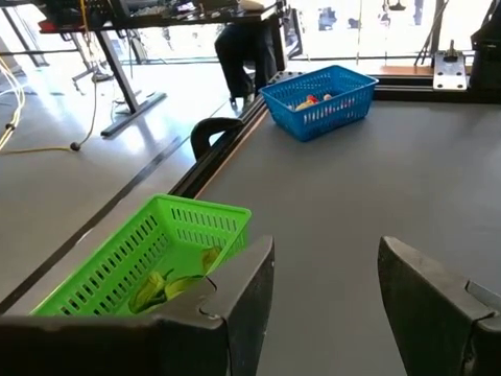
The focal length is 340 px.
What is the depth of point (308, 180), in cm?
42.7
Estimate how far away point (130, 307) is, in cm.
28.7
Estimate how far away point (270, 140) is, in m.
0.516
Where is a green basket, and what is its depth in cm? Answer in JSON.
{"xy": [177, 226], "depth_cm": 34.7}
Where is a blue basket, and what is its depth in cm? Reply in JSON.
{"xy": [335, 81], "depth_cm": 58.7}
